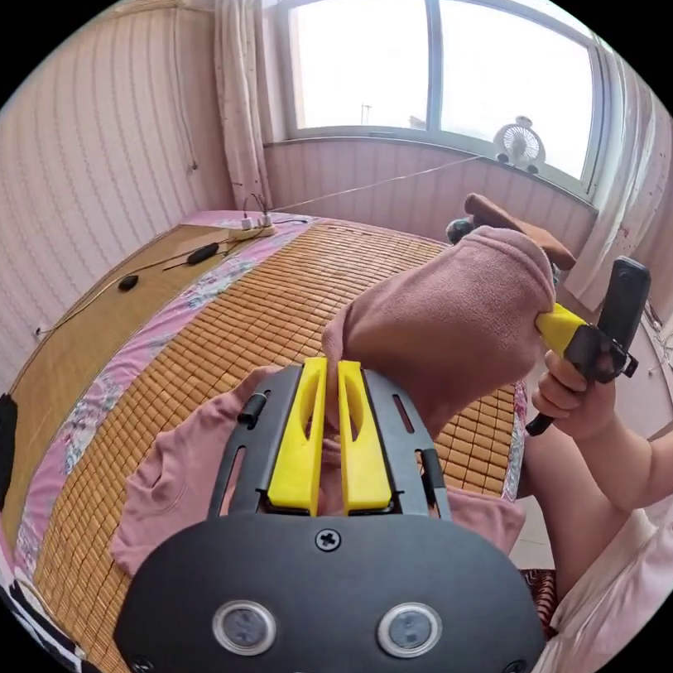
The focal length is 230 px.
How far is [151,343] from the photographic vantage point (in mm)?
608

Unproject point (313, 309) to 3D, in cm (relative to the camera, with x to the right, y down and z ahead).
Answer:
(-6.7, -7.9, 66.9)

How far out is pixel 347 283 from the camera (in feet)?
2.465

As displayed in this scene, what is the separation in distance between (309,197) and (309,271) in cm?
124.0

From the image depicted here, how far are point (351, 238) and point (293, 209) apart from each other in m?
1.129

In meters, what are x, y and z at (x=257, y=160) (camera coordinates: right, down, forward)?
(-0.619, -1.404, 1.497)

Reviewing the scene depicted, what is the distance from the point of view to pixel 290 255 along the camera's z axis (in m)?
0.900

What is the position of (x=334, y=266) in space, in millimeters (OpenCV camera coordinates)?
(-6, -254, 826)

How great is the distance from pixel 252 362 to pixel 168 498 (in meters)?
0.361

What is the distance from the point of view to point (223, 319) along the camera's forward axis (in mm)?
662

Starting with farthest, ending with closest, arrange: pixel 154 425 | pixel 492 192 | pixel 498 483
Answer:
pixel 492 192 → pixel 154 425 → pixel 498 483

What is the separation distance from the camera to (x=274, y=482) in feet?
0.202

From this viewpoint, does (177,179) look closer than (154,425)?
No

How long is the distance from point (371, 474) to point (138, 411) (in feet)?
2.156

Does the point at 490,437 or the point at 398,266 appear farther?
the point at 398,266

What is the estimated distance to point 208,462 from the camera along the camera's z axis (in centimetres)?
36.5

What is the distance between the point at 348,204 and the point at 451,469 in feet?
5.750

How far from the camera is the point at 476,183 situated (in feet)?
3.650

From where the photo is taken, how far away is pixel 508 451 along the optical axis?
36.2 cm

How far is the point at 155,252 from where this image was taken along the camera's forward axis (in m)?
1.141

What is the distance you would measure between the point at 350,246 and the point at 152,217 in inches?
60.98

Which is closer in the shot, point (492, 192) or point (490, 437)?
point (490, 437)

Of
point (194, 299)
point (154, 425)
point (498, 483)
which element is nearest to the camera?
point (498, 483)
